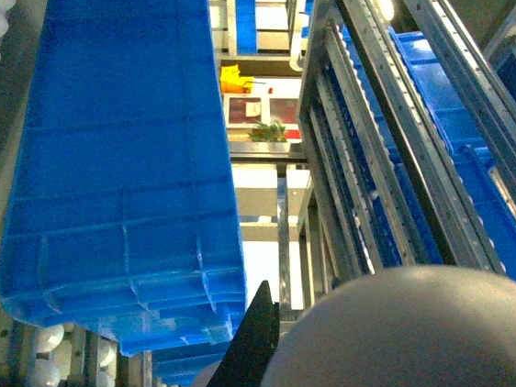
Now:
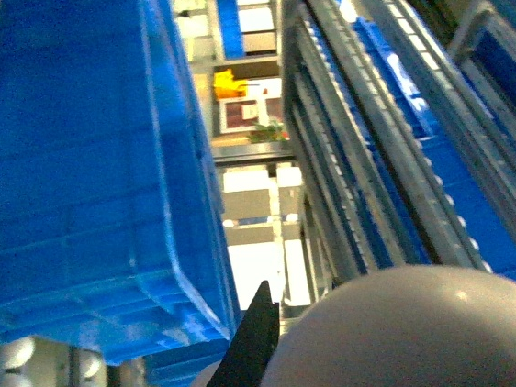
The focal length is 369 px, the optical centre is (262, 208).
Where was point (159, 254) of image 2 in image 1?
[226, 250]
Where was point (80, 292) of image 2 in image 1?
[136, 282]
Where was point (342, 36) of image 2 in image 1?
[381, 44]
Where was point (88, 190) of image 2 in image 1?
[150, 174]
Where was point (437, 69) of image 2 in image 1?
[490, 88]
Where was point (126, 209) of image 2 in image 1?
[191, 199]
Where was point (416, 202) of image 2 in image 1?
[443, 219]
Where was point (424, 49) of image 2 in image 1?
[477, 68]
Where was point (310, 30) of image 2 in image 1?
[340, 35]
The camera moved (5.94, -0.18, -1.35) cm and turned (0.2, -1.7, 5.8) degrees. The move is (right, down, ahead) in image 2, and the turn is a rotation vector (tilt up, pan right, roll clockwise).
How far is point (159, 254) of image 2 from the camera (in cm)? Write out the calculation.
Same point in image 1: (226, 250)
Lens distortion: small
Corrected for the turn = (226, 250) rotated by (-0.2, 1.7, -5.8) degrees = (241, 254)
Shift in x = 241 − 159 = 82 px
Pixels from centre = 241 − 262 = -21 px
Depth = (focal length × move right − pixels from centre × move ahead) ÷ shift = (369 × 5.94 − (-21) × (-1.35)) ÷ 82 = (2191.86 − 28.35) ÷ 82 = 2163.51 ÷ 82 = 26.4 cm
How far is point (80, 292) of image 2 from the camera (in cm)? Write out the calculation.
Same point in image 1: (136, 282)
Lens distortion: small
Corrected for the turn = (136, 282) rotated by (-0.2, 1.7, -5.8) degrees = (156, 294)
Shift in x = 156 − 80 = 76 px
Pixels from centre = 156 − 262 = -106 px
Depth = (focal length × move right − pixels from centre × move ahead) ÷ shift = (369 × 5.94 − (-106) × (-1.35)) ÷ 76 = (2191.86 − 143.1) ÷ 76 = 2048.76 ÷ 76 = 27.0 cm
